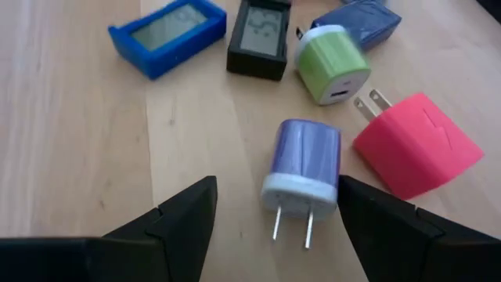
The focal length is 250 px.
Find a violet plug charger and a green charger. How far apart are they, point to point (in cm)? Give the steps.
Violet plug charger: at (301, 160), depth ≈ 10.0 cm
Green charger: at (333, 63), depth ≈ 13.1 cm
Gap across the image ≈ 5.3 cm
Depth gap = 13.1 − 10.0 = 3.1 cm
Straight-line distance = √(gap across the image² + depth gap²) = √(5.3² + 3.1²) = 6.1 cm
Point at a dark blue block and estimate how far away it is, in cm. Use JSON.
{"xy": [356, 16], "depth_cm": 17.1}
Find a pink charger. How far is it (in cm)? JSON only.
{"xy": [414, 145], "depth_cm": 10.7}
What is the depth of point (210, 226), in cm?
9.4
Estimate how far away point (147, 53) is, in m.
0.134
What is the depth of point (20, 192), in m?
0.107
